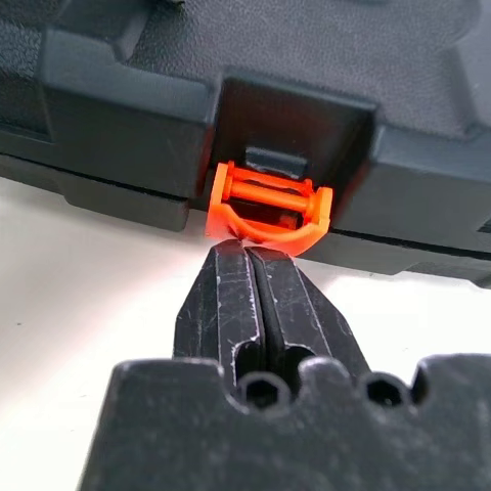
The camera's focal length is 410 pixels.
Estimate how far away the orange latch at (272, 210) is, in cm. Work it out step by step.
Actual size: about 2.9 cm
Edge pixels: (209, 196), (330, 224)
Size in the image = sqrt((330 - 209)^2 + (224 - 196)^2) = 124 px
Depth = focal length * actual size / size in the image = 410 * 2.9 / 124 = 9.6 cm
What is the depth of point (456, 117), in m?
0.091
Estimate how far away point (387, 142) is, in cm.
8.6
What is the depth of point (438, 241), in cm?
10.8
